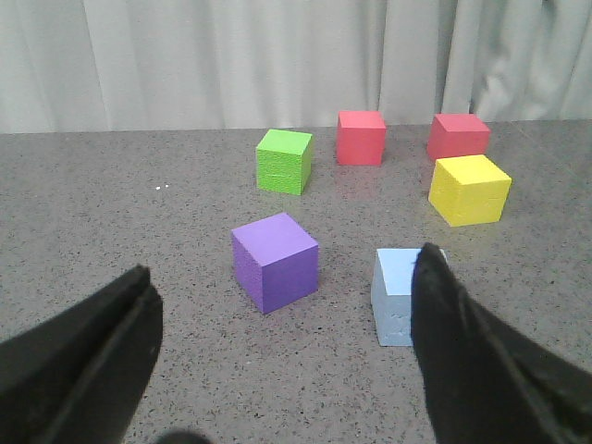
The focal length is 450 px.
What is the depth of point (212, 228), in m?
0.52
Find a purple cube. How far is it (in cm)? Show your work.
Pixel: (276, 253)
Edges: (263, 220), (291, 302)
Apparent size = sqrt((291 - 263)^2 + (302 - 220)^2) = 87 px
Real size: about 8.2 cm
Depth = focal length * real size / apparent size = 450 * 8.2 / 87 = 42.4 cm
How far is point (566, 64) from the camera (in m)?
0.75
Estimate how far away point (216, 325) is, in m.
0.41
